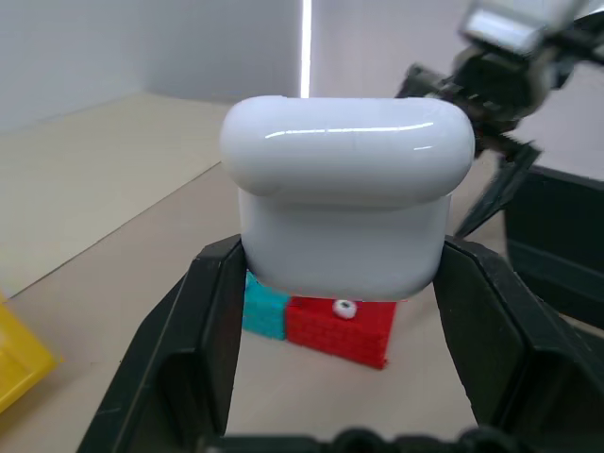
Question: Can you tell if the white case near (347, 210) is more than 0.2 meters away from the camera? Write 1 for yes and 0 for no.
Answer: 0

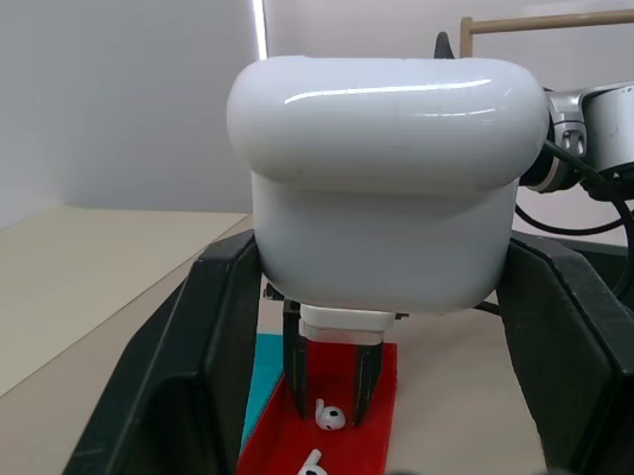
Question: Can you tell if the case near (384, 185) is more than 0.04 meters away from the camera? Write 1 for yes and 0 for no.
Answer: 1

